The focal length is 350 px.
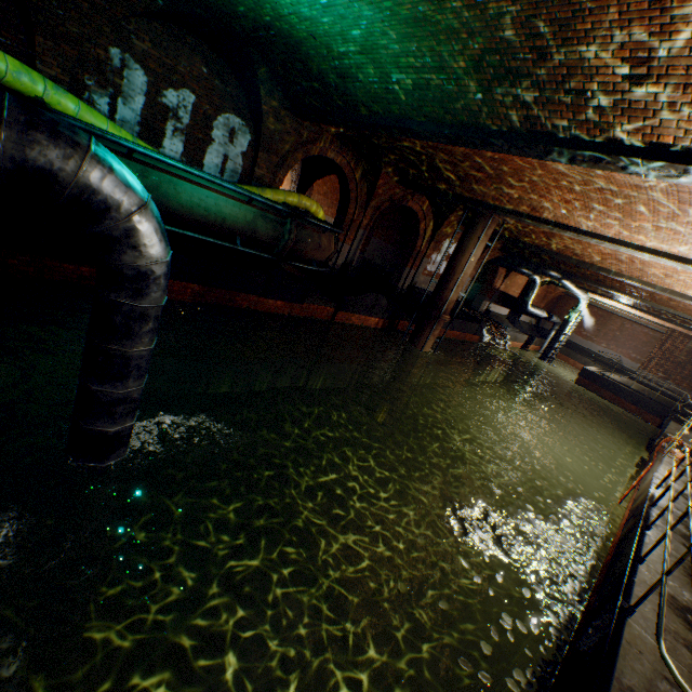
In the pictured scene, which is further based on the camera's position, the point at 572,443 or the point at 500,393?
the point at 500,393

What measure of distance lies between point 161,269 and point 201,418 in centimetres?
833

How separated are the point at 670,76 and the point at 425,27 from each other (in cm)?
274

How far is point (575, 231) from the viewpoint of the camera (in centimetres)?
892

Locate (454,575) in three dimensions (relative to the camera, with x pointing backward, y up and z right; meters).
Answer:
(-9.53, -6.33, 2.99)

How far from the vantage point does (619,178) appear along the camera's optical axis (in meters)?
6.01

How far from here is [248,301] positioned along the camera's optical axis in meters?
10.4

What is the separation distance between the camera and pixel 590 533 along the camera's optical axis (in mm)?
8977

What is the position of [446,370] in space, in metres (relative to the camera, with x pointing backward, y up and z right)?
(-21.55, -1.52, 6.23)

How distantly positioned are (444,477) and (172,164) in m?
14.0

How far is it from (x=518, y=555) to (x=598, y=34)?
12.7 metres

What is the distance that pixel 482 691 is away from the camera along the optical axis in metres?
6.34

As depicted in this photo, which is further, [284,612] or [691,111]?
[284,612]

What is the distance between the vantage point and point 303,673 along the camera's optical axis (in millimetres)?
6219

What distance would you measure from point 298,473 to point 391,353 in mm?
8039

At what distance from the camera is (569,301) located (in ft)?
114

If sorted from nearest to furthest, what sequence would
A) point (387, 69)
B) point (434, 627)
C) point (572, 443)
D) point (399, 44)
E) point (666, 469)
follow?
point (399, 44), point (387, 69), point (434, 627), point (666, 469), point (572, 443)

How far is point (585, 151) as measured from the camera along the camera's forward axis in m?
4.59

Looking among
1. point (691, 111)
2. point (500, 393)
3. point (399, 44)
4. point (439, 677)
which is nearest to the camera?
point (691, 111)

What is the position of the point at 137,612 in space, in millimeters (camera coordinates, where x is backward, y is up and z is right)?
(-6289, -4845, -3783)

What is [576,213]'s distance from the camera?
834cm

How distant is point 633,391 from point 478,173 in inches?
803

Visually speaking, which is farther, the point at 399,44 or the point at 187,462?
the point at 187,462
